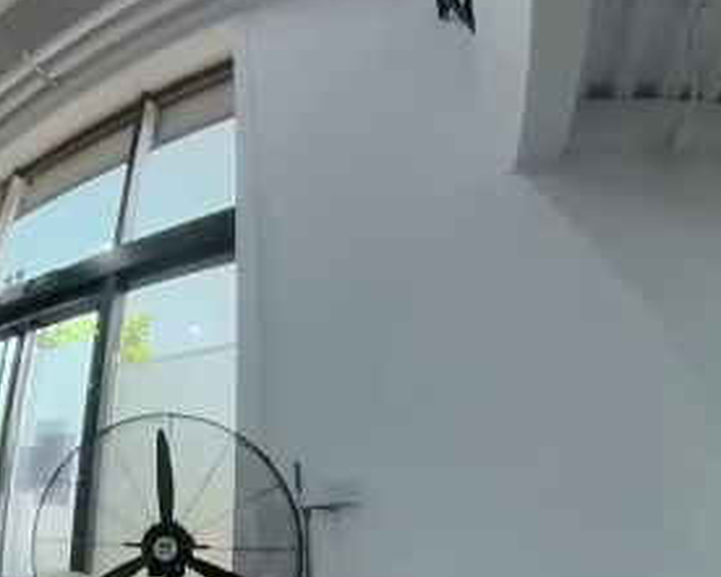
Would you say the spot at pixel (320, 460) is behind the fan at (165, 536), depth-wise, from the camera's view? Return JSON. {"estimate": true}
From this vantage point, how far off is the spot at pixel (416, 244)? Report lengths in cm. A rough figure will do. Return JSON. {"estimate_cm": 154}
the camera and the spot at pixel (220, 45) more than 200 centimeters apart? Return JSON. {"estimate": true}
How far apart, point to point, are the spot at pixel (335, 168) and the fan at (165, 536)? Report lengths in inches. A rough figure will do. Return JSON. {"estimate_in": 61}
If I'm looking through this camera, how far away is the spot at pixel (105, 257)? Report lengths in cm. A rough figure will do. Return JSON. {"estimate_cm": 209}
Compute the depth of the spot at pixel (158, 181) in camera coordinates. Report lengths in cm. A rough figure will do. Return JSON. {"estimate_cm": 247}
